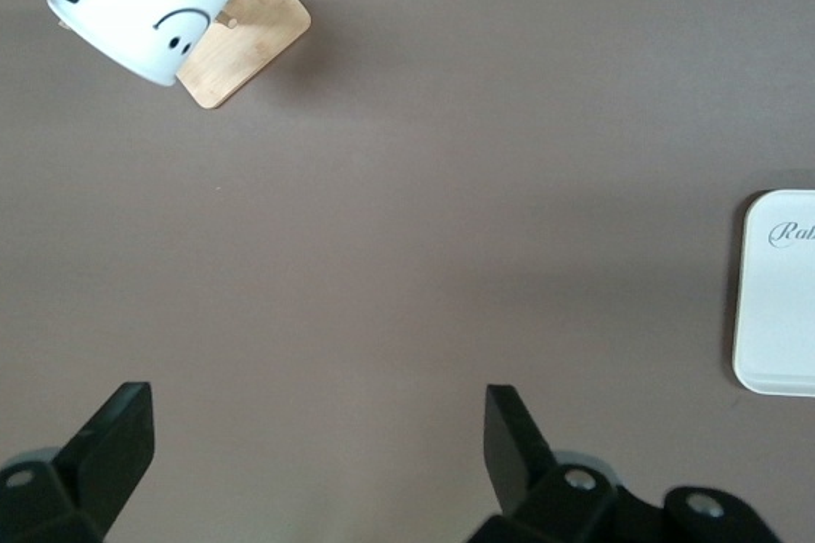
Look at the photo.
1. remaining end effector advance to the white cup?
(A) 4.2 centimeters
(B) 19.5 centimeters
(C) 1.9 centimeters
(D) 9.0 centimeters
(B)
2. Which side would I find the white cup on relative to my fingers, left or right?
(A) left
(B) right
(A)
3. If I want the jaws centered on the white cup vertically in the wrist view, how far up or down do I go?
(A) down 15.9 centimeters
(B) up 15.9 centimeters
(B)
